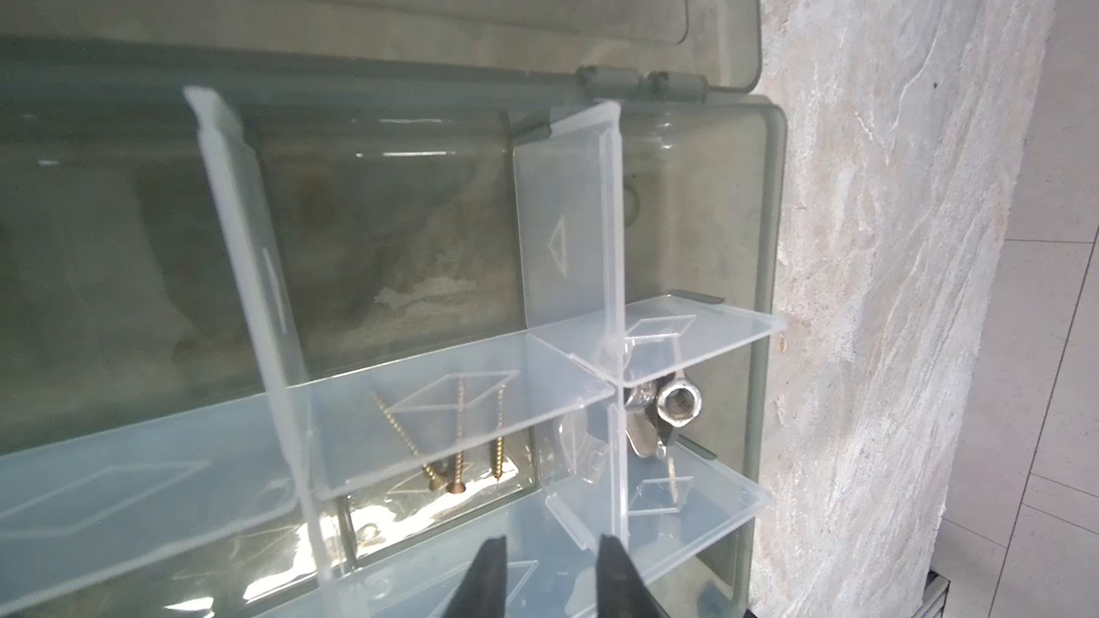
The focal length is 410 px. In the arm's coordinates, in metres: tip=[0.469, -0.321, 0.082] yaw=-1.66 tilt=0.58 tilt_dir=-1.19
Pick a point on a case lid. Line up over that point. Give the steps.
Case lid: at (556, 0)
Going straight down, the gripper lands at: (453, 437)
Gap right in the image ≈ 0.041 m
Gap up in the image ≈ 0.138 m
Image right, in the arm's axes = (cos(yaw), sin(yaw)) = (cos(-1.66), sin(-1.66)) = (-0.089, -0.996)
Image up, in the arm's axes = (-sin(yaw), cos(yaw)) = (0.996, -0.089)
Move = gap right × image right + gap up × image up = 0.041 × (-0.089, -0.996) + 0.138 × (0.996, -0.089) = (0.134, -0.053) m
Goal = tip + move = (0.469, -0.321) + (0.134, -0.053) = (0.603, -0.374) m
Length of the move = √(0.134² + (-0.053)²) = 0.144 m
Lined up before the move (within 0.02 m)? 0.144 ≥ 0.02, so no
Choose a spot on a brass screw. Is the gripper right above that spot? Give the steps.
Brass screw: at (437, 480)
Going straight down, the gripper lands at: (453, 437)
Gap right in the image ≈ -0.007 m
Gap up in the image ≈ -0.013 m
Image right, in the arm's axes = (cos(yaw), sin(yaw)) = (cos(-1.66), sin(-1.66)) = (-0.089, -0.996)
Image up, in the arm's axes = (-sin(yaw), cos(yaw)) = (0.996, -0.089)
Move = gap right × image right + gap up × image up = -0.007 × (-0.089, -0.996) + (-0.013) × (0.996, -0.089) = (-0.012, 0.008) m
Goal = tip + move = (0.469, -0.321) + (-0.012, 0.008) = (0.457, -0.313) m
Length of the move = √((-0.012)² + 0.008²) = 0.014 m
Lined up (within 0.02 m)? 0.014 < 0.02, so yes
